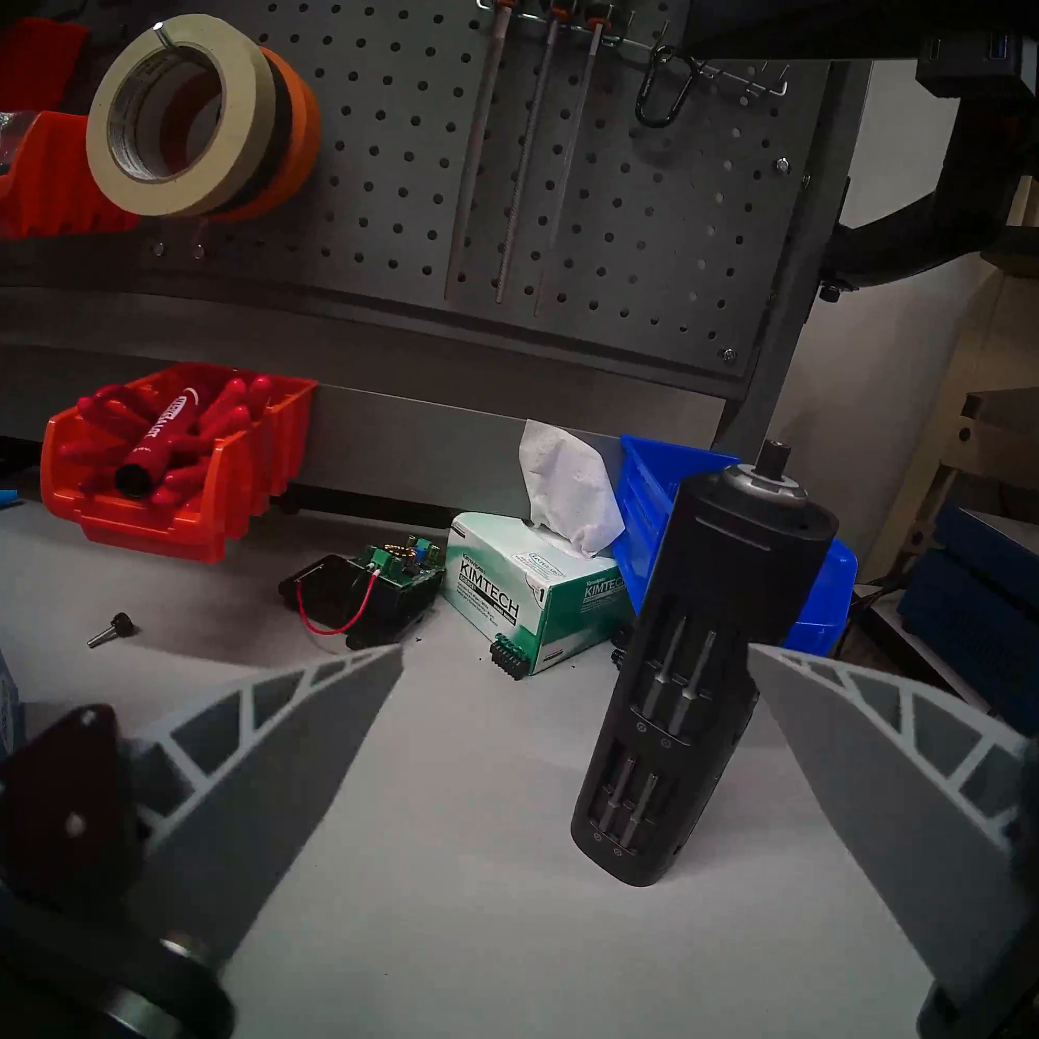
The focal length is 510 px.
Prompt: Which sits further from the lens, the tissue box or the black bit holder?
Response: The tissue box

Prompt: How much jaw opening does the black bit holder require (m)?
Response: 0.054 meters

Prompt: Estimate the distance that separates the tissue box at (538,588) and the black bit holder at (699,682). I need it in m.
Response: 0.166 meters

